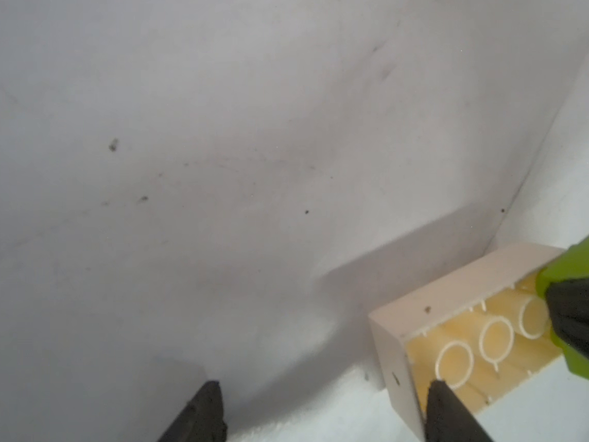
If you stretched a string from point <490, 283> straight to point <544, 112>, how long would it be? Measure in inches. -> 2.6
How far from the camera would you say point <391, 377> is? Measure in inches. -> 4.0
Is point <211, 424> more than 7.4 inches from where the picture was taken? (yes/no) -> no
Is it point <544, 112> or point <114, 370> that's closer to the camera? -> point <114, 370>
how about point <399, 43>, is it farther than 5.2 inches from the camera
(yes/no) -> no
